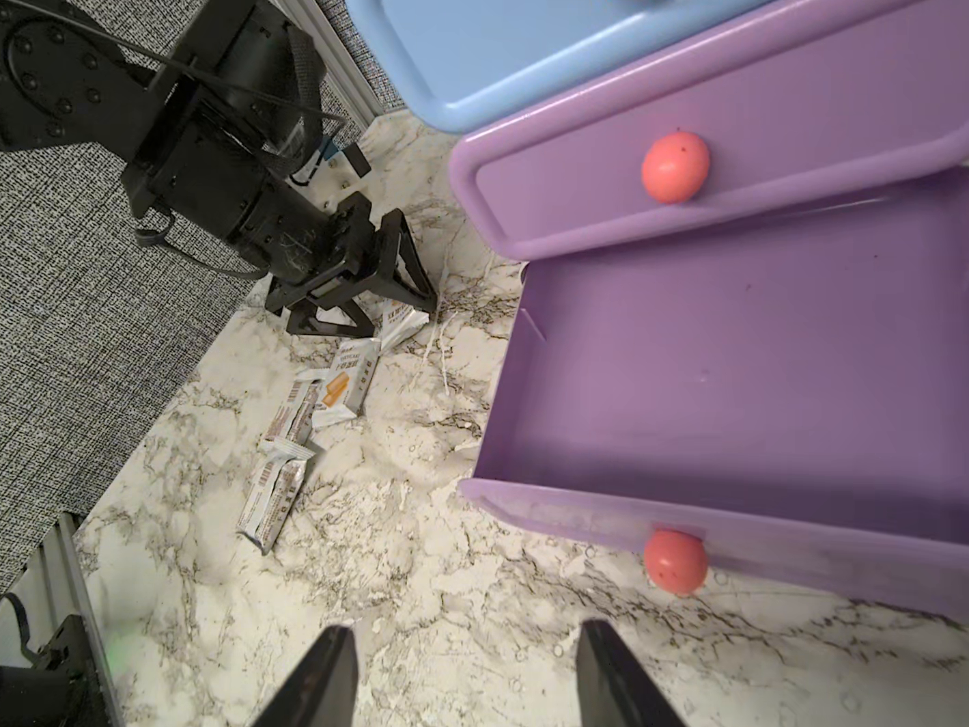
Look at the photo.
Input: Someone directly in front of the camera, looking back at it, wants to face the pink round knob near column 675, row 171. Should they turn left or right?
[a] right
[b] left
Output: b
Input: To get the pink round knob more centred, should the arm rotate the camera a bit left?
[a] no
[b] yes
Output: a
